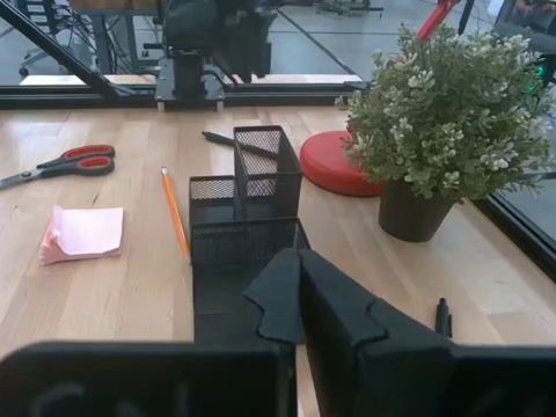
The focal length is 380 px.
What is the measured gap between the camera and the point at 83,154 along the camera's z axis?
50.6 cm

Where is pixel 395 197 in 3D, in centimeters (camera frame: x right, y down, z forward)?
(12.6, -1.2, 40.8)

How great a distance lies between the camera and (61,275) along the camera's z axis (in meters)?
0.34

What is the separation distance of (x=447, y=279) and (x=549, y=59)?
11.515ft

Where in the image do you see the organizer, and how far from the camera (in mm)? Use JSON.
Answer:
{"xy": [242, 202], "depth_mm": 382}

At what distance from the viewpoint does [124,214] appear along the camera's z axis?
42.6cm

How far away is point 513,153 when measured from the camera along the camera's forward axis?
1.011ft

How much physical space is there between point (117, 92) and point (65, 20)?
4.761 ft

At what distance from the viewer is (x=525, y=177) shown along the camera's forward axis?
1.044 feet

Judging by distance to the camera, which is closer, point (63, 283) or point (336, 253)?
point (63, 283)

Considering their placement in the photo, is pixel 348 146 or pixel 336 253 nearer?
pixel 348 146

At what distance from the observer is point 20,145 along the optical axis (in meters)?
0.53

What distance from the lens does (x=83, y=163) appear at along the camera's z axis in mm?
487

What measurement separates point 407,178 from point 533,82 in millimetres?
126

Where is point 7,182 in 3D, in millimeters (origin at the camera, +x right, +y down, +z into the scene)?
(-340, -33, 447)

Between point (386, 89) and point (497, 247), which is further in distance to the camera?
point (497, 247)

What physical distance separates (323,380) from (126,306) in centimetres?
28.9

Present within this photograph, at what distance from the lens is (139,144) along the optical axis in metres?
0.56
